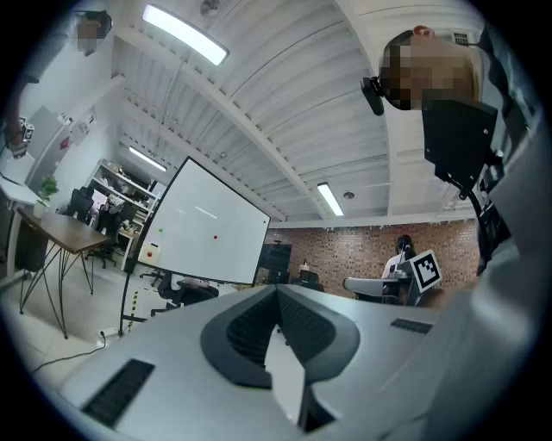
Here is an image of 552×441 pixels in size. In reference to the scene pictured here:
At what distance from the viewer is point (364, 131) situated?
153.9cm

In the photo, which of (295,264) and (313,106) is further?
(295,264)

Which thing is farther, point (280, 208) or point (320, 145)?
point (280, 208)

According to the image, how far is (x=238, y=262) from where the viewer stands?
1.422 metres

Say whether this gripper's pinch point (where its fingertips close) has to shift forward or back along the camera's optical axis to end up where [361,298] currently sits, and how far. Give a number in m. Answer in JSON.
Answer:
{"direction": "forward", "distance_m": 0.107}

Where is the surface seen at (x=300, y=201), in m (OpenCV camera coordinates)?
(0.737, -0.524, 3.940)

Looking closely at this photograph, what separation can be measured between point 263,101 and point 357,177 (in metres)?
2.272

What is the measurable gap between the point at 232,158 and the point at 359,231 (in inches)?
151.79

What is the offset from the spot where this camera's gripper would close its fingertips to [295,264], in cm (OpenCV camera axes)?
(59.5, 145.1, 390.0)

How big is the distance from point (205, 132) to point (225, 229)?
225.1 cm

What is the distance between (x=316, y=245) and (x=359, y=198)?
185.2 centimetres

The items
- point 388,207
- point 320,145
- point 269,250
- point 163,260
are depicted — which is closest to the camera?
point 163,260

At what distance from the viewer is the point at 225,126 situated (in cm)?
201.0

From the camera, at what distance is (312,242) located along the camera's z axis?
13.201ft

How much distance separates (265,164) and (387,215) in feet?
11.622

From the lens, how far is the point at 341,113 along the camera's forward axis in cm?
141.7

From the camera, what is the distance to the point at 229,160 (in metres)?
2.905

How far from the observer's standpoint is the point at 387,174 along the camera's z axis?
210.7 cm

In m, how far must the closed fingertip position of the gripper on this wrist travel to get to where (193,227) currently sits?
1.186

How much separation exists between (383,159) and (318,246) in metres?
2.853

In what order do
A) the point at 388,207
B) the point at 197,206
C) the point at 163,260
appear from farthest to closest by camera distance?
the point at 388,207
the point at 197,206
the point at 163,260

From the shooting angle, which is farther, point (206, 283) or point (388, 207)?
point (388, 207)

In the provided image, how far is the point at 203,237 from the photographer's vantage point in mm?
1105

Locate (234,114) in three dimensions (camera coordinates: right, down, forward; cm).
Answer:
(-63.2, -155.6, 158.7)

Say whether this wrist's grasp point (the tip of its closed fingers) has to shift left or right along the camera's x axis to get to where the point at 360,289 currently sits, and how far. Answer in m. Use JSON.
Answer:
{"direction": "right", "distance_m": 0.147}

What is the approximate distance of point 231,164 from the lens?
3006mm

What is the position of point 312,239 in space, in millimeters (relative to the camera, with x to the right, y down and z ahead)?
(1165, 679, 4090)
